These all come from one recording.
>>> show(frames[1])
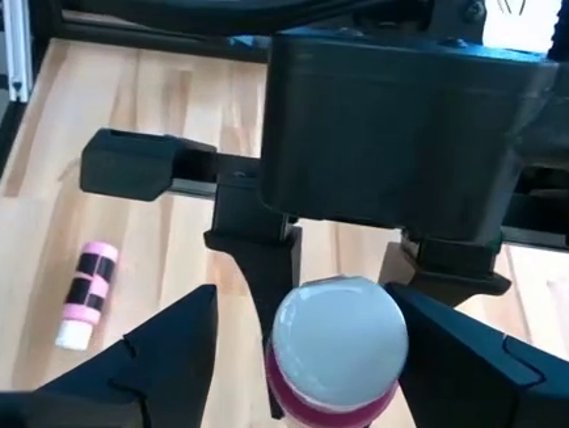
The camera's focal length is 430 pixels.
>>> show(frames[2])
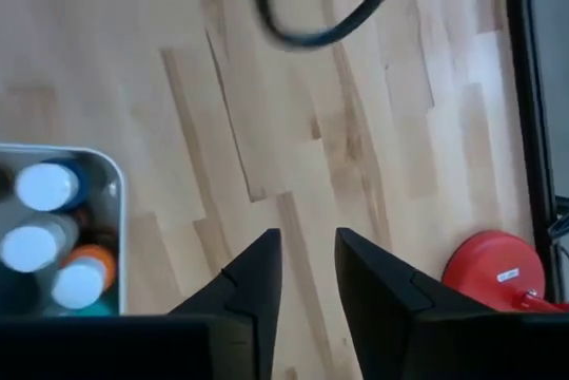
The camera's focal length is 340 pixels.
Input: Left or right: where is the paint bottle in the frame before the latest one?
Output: left
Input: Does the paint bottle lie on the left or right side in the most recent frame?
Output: left
